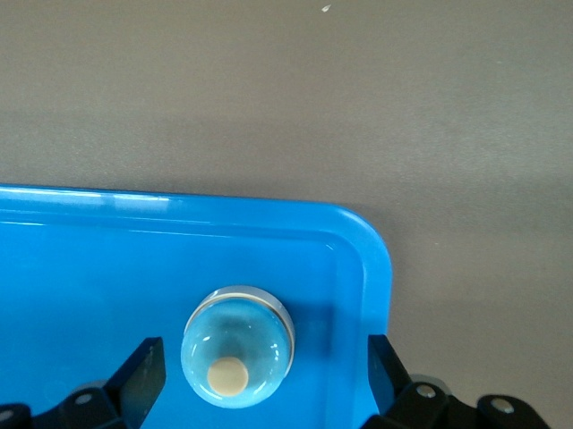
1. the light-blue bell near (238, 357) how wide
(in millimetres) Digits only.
60
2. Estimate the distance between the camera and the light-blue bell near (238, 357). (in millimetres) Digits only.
169
